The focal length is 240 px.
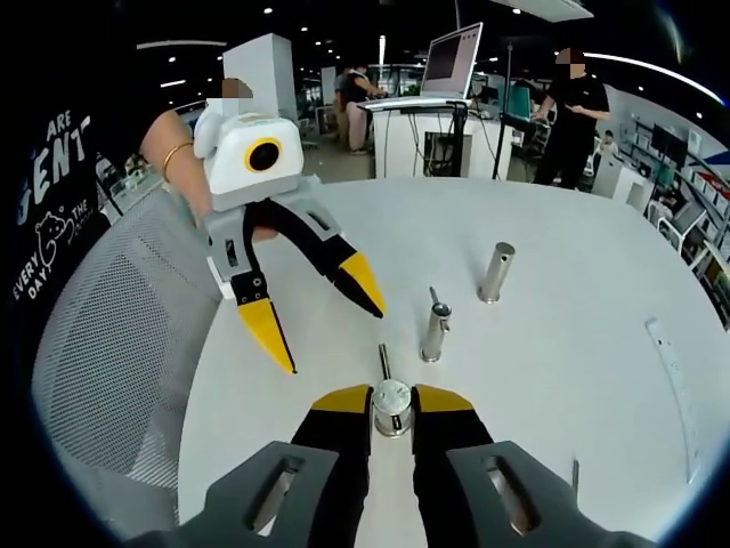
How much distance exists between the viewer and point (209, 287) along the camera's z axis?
0.855ft

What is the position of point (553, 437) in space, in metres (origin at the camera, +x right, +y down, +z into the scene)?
(0.142, 0.129, 0.127)

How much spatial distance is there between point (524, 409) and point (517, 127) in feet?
6.631

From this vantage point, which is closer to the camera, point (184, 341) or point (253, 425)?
point (253, 425)

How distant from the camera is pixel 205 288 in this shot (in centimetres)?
25.6

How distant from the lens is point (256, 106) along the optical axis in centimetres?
262.0

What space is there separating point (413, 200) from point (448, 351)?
11.34 inches

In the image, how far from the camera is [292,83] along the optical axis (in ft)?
9.792

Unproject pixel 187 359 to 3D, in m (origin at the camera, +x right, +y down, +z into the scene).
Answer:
(-0.239, 0.098, 0.217)

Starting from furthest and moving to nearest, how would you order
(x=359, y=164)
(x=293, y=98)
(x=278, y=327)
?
(x=293, y=98) → (x=359, y=164) → (x=278, y=327)

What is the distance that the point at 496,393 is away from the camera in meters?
0.166

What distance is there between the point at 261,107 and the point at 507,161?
3451mm

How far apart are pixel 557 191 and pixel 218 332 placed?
750mm

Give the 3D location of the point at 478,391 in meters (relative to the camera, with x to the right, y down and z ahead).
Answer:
(0.080, 0.090, 0.170)

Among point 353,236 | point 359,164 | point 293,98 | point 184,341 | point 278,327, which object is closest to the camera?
point 278,327

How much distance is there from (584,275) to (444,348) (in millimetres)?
254

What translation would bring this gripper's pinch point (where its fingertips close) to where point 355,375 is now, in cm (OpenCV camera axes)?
(-2.4, 1.6, 6.3)

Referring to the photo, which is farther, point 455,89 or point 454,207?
point 455,89

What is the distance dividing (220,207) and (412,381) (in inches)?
7.92

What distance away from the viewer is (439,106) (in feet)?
1.484

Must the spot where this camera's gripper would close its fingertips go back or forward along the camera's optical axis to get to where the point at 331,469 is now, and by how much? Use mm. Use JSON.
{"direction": "back", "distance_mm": 78}

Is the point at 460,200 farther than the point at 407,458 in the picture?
Yes

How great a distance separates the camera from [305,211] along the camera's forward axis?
0.182 metres

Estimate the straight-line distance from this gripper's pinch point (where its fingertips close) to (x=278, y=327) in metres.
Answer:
0.072

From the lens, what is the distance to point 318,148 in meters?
3.757

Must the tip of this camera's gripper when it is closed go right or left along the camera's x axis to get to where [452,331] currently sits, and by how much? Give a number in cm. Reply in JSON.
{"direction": "right", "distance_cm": 6.3}

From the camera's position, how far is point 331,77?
3.398 m
